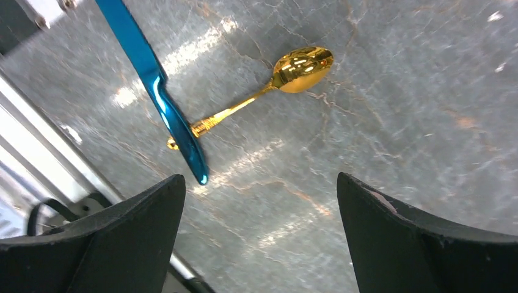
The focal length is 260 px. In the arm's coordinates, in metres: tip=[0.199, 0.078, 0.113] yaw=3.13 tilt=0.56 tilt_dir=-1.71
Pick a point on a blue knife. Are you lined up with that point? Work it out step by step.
Blue knife: pixel (137, 49)
Where the gripper would land: (251, 130)
Offset right in the image ~ -0.092 m
Offset up in the image ~ 0.073 m
Image right, in the arm's axes = (cos(yaw), sin(yaw)) = (cos(3.13), sin(3.13)) = (-1.000, 0.012)
Image up, in the arm's axes = (-sin(yaw), cos(yaw)) = (-0.012, -1.000)
Move = offset right * image right + offset up * image up = -0.092 * (-1.000, 0.012) + 0.073 * (-0.012, -1.000) = (0.091, -0.074) m
Goal = tip + move = (0.199, 0.078) + (0.091, -0.074) = (0.290, 0.004) m
Distance to move = sqrt(0.091**2 + (-0.074)**2) = 0.117 m
Lined up (within 0.02 m)? 0.117 >= 0.02, so no
